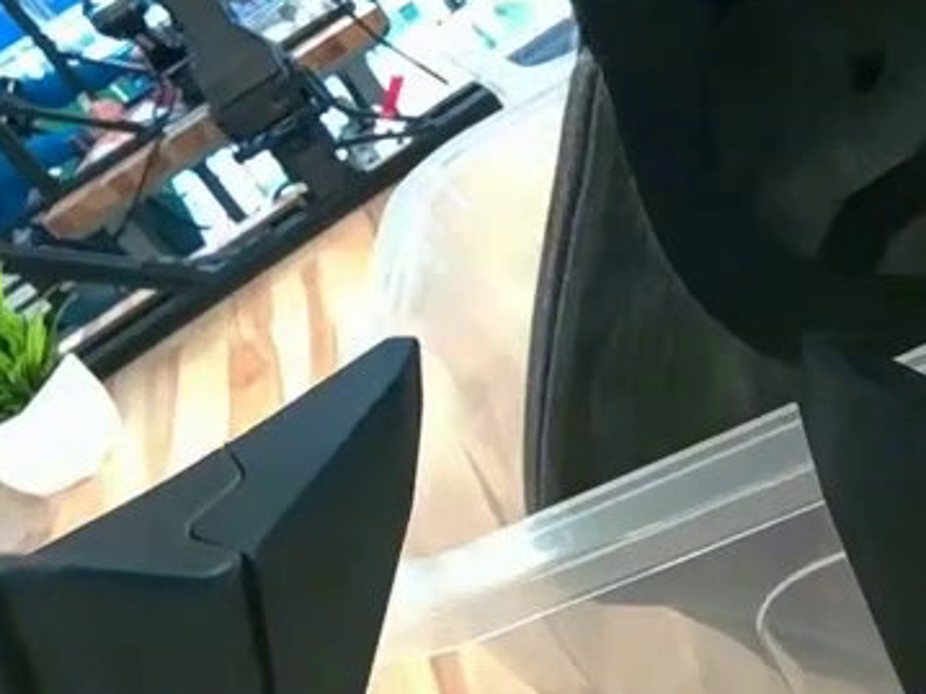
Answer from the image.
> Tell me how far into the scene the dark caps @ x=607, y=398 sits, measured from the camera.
18.8 centimetres
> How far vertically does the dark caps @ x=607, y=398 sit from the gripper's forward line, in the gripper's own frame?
Down: 4.2 centimetres
